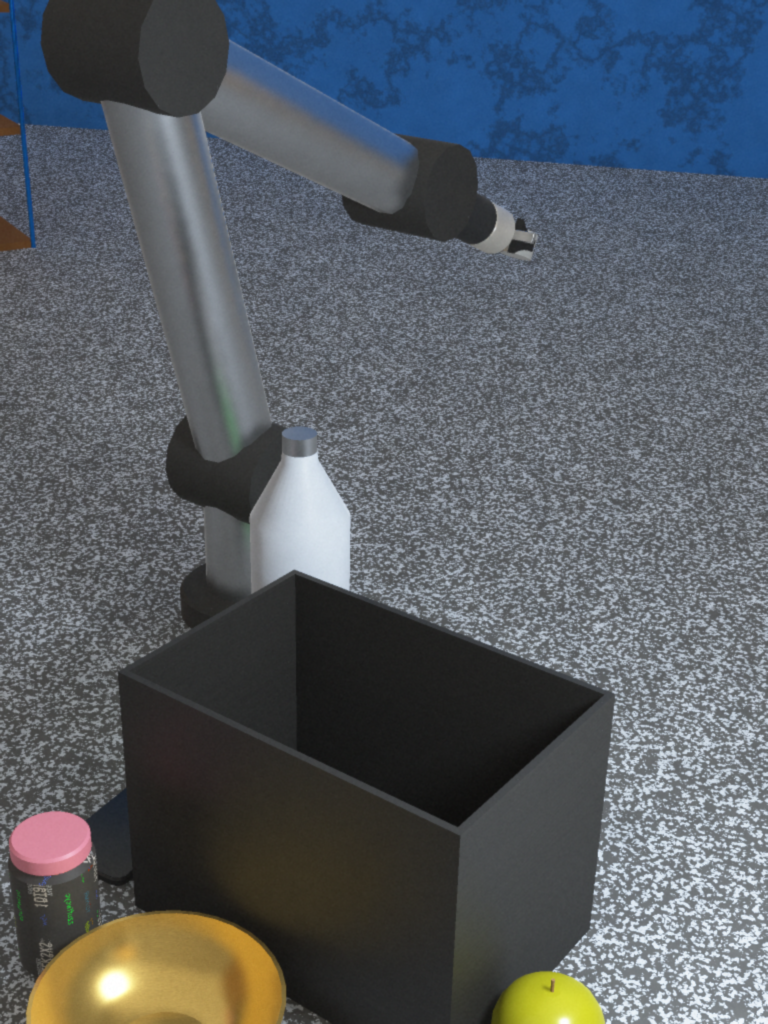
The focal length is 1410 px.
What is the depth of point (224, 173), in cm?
344.4
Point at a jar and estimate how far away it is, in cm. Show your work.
Pixel: (52, 885)
Edge pixels: (46, 813), (62, 948)
Apparent span = √((62 - 46)² + (948 - 813)²) = 136 px
Real span ≈ 9.8 cm
Depth = focal length × real span / apparent span = 1410 × 9.8 / 136 = 101.6 cm
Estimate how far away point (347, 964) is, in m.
0.979
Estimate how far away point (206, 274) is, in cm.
128.4
